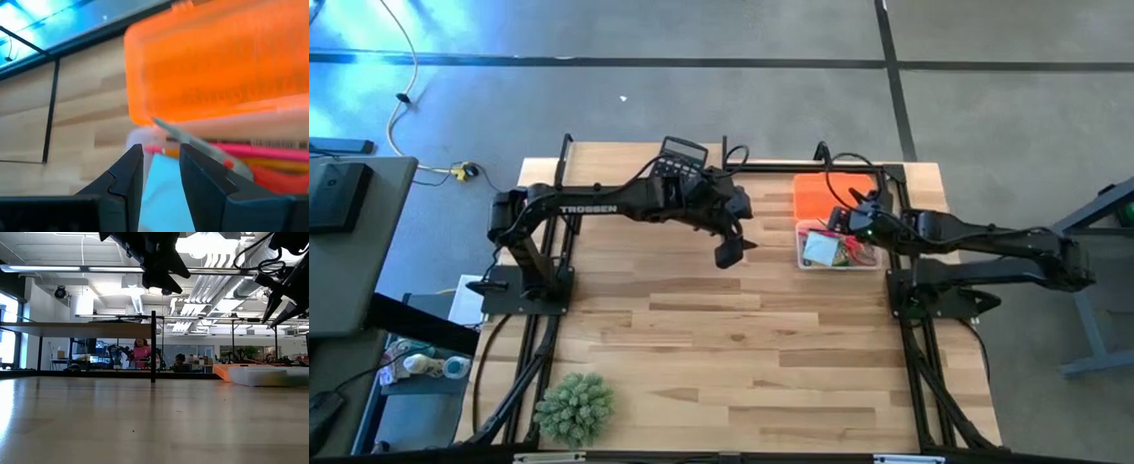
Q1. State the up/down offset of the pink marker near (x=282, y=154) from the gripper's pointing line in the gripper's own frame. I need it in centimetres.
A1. Go 4.8 centimetres down.

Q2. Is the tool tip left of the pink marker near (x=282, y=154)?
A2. yep

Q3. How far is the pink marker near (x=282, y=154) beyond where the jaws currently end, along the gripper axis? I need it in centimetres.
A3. Roughly 8.0 centimetres ahead of the tips.

